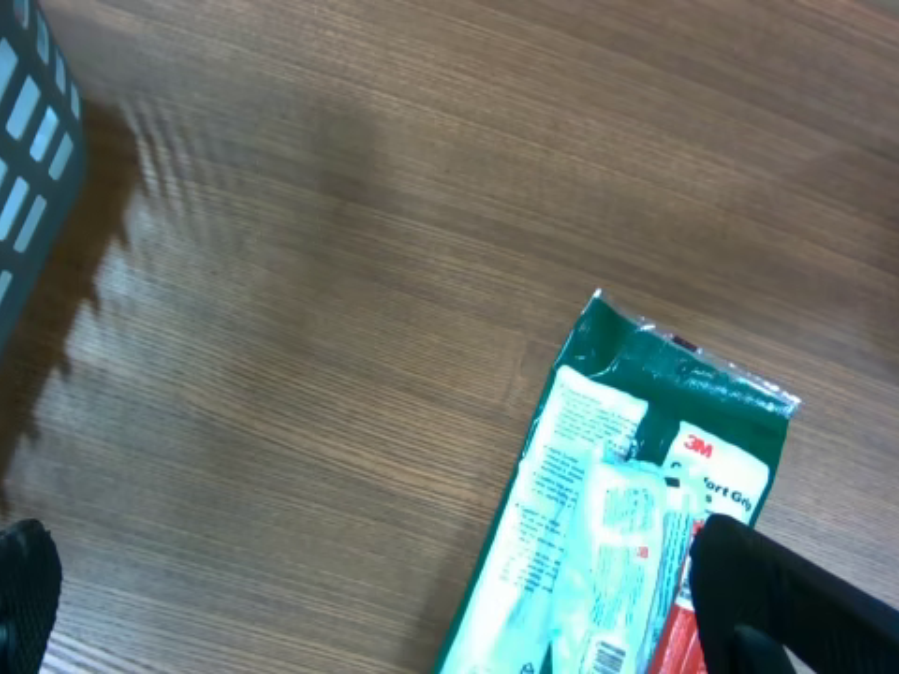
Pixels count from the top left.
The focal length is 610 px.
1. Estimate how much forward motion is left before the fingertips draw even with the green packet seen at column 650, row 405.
approximately 20.5 centimeters
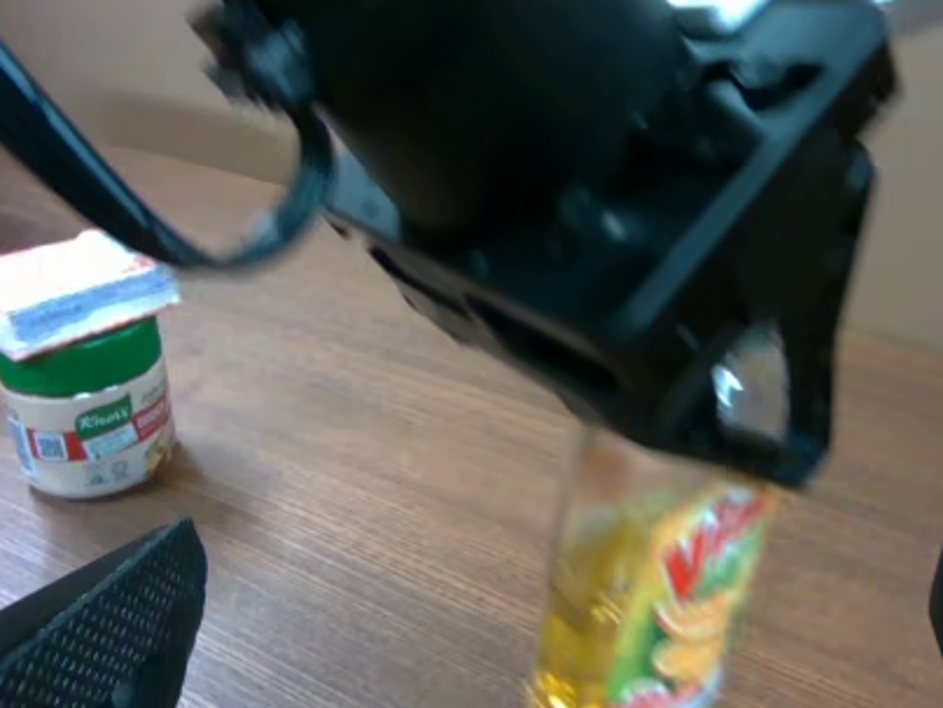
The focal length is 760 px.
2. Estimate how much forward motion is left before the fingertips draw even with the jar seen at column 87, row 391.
approximately 20.8 centimeters
